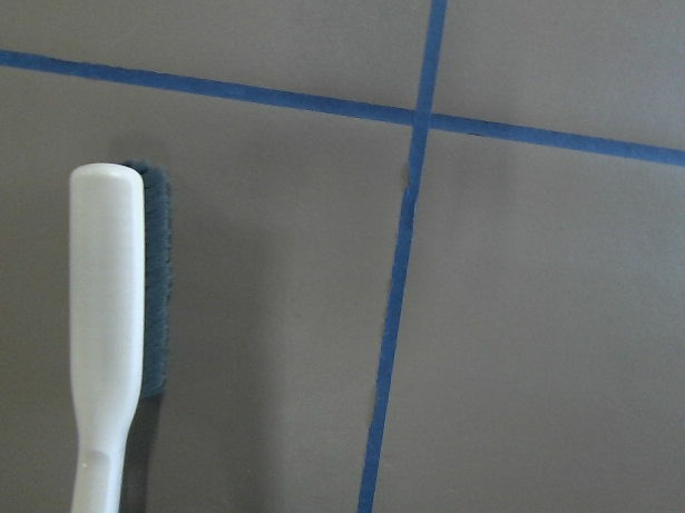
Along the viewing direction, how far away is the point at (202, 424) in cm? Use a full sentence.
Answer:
Seen from the camera, the point at (202, 424) lies at a depth of 34.8 cm.
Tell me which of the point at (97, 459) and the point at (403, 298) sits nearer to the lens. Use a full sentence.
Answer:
Depth-wise, of the point at (97, 459) and the point at (403, 298), the nearer is the point at (97, 459).
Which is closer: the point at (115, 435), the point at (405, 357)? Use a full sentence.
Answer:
Looking at the point at (115, 435) and the point at (405, 357), what sits nearer the lens is the point at (115, 435).
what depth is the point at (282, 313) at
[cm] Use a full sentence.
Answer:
From the viewpoint of this photo, the point at (282, 313) is 34.3 cm away.
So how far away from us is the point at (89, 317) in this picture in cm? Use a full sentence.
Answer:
In camera coordinates, the point at (89, 317) has a depth of 28.8 cm.
